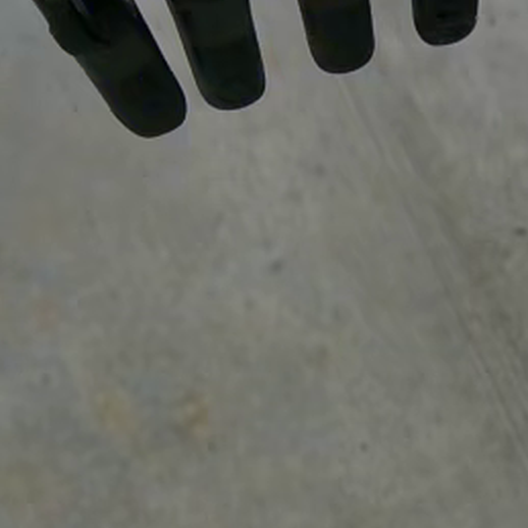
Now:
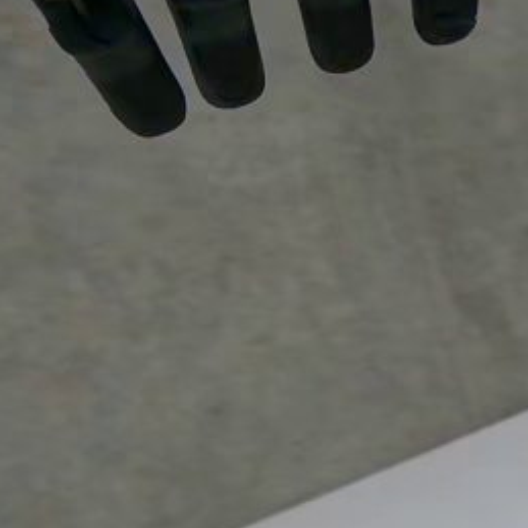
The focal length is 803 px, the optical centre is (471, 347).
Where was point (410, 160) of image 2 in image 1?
out of view
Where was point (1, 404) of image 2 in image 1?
out of view
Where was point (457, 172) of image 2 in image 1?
out of view
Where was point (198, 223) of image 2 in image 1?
out of view
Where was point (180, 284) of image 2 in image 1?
out of view
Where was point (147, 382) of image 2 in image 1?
out of view
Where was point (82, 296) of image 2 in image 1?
out of view
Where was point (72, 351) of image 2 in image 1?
out of view
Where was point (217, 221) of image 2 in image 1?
out of view
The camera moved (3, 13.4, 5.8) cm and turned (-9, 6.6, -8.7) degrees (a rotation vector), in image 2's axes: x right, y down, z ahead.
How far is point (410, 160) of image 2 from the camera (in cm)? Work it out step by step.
In image 1: out of view, so can't triangulate
Estimated depth ≈ 67.0 cm
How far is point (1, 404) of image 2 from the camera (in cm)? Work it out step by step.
In image 1: out of view, so can't triangulate
Estimated depth ≈ 58.9 cm
